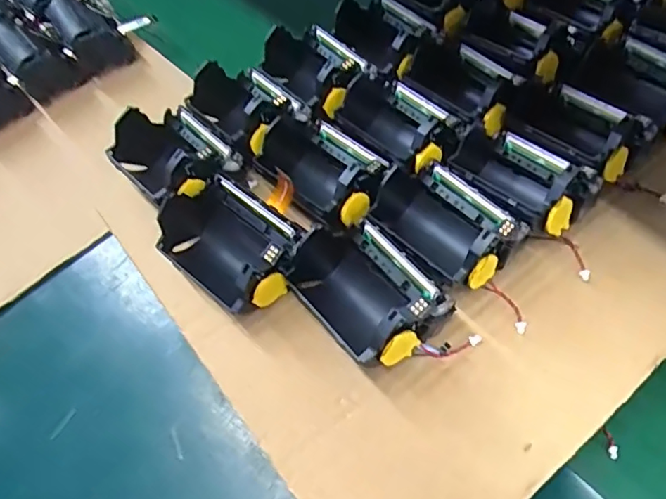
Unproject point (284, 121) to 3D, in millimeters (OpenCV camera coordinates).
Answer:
(-27, -73, 319)

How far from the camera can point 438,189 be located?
304 millimetres

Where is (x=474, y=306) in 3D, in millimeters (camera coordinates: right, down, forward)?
(73, 29, 284)

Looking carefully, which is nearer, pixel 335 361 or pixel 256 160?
pixel 335 361

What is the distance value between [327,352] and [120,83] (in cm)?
32.3

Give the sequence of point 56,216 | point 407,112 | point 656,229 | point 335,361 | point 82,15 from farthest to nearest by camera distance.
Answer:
point 56,216 > point 82,15 > point 407,112 > point 656,229 > point 335,361

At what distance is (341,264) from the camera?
296 mm

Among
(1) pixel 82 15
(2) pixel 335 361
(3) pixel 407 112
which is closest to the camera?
(2) pixel 335 361

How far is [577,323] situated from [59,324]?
0.32 m

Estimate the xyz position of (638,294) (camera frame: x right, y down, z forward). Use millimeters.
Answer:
(160, 23, 283)

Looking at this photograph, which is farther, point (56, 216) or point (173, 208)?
point (56, 216)

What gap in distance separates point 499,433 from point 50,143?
0.39m

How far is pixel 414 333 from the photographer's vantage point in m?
0.26

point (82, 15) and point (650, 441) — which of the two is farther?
point (82, 15)

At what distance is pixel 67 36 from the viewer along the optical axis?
442 mm

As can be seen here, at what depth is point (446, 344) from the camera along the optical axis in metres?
0.27

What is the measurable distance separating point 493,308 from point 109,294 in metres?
0.25

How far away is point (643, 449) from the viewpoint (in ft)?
0.95

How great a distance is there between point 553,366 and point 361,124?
0.609ft

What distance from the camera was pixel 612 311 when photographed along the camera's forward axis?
0.28 meters

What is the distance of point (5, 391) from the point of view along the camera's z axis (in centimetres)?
35.6

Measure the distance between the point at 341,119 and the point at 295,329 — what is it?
13.1 centimetres

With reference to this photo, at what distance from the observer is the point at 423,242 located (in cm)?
30.9
